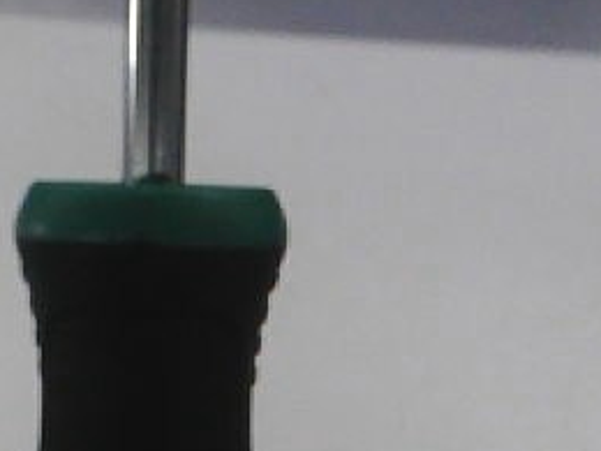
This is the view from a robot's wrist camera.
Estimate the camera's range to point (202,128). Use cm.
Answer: Around 58.4 centimeters.
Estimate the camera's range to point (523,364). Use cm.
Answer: Around 51.3 centimeters.
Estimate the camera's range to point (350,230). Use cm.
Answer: Around 55.1 centimeters.
